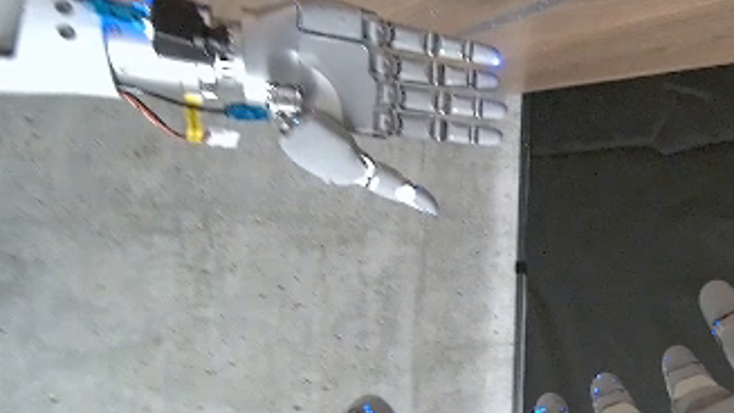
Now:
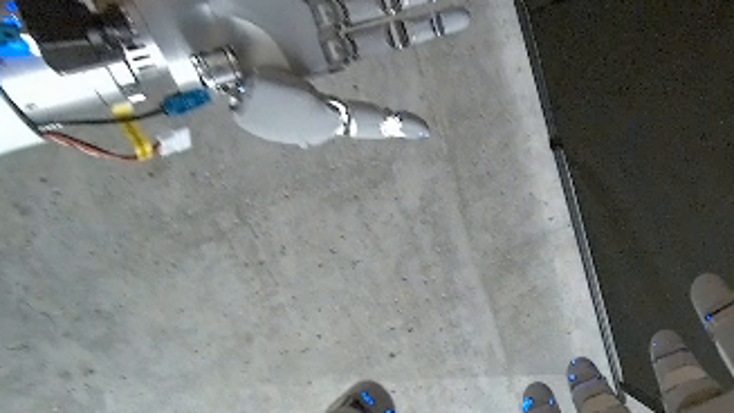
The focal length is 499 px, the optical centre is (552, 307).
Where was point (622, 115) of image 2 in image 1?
[584, 263]
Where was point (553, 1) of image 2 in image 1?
[552, 154]
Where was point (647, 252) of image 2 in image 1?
[575, 388]
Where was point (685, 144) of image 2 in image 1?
[630, 304]
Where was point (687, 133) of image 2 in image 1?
[633, 295]
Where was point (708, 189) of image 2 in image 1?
[639, 347]
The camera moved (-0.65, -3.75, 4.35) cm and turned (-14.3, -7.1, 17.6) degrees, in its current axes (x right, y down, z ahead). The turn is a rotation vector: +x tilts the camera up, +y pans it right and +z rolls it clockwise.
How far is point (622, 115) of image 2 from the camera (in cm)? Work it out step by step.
Match in image 1: (584, 263)
Lens distortion: small, but non-square pixels can throw off triangulation
Depth ≈ 77.6 cm
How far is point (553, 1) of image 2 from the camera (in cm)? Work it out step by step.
Match in image 1: (552, 154)
Lens distortion: small, but non-square pixels can throw off triangulation
Depth ≈ 81.2 cm
